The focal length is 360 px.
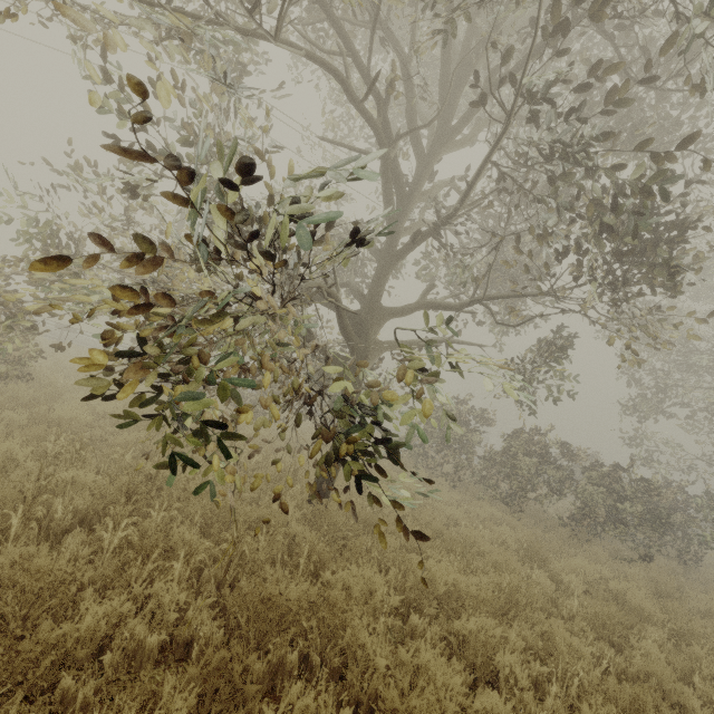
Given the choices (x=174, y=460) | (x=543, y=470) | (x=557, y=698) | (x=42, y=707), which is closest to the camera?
(x=174, y=460)

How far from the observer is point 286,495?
6.09 meters

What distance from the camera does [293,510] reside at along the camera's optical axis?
577 cm

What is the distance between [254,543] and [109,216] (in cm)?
630

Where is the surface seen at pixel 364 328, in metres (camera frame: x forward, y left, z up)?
(7.38, -0.15, 0.59)

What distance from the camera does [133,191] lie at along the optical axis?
4383 millimetres

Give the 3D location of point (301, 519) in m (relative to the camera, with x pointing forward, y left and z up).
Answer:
(5.92, 0.92, -2.69)

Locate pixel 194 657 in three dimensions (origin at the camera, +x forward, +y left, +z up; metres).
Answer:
(2.89, 1.31, -2.43)

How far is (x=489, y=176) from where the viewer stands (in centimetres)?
576

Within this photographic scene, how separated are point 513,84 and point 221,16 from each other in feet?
11.5

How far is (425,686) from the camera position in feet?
10.3

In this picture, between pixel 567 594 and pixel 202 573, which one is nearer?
pixel 202 573

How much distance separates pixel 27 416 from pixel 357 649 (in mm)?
7160

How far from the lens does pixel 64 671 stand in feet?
8.72

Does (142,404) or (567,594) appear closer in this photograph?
(142,404)

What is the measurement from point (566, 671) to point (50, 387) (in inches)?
396

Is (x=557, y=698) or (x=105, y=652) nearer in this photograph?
(x=105, y=652)

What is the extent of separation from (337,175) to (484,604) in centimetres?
533

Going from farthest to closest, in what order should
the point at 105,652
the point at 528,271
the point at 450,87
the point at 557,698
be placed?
1. the point at 450,87
2. the point at 528,271
3. the point at 557,698
4. the point at 105,652

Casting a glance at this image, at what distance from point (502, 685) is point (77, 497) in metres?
5.16

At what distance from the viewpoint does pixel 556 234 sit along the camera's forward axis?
4.84m

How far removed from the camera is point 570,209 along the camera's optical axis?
15.4 feet

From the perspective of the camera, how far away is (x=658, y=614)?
635 cm
